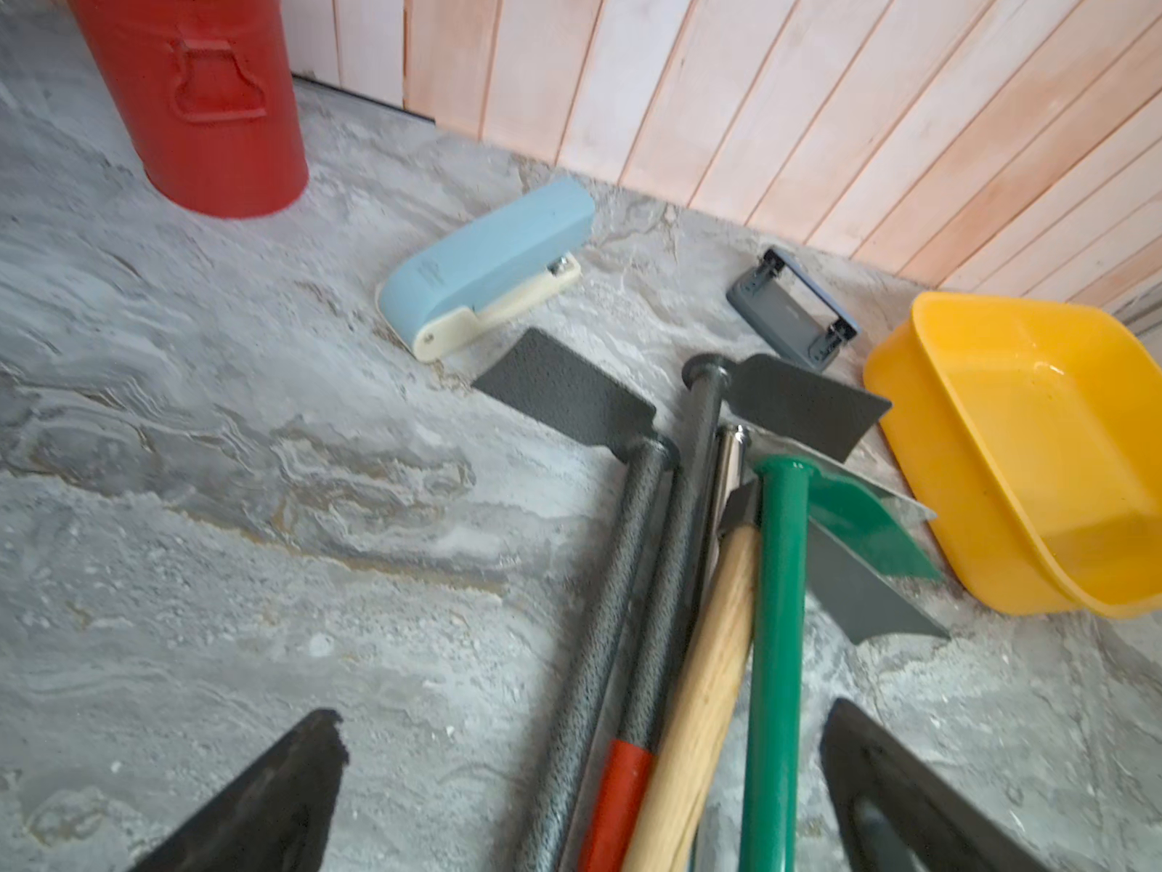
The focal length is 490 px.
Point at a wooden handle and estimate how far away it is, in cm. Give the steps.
Pixel: (701, 716)
Opposite edges: (676, 695), (732, 712)
Size in pixels = √((732 - 676)² + (712 - 695)²) = 59 px
True size ≈ 2.6 cm
Distance from the camera = focal length × true size / size in pixels = 490 × 2.6 / 59 = 21.6 cm
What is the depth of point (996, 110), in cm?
44.4
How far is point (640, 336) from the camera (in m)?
0.371
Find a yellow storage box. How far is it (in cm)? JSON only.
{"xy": [1094, 503], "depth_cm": 45.8}
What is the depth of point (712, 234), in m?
0.456
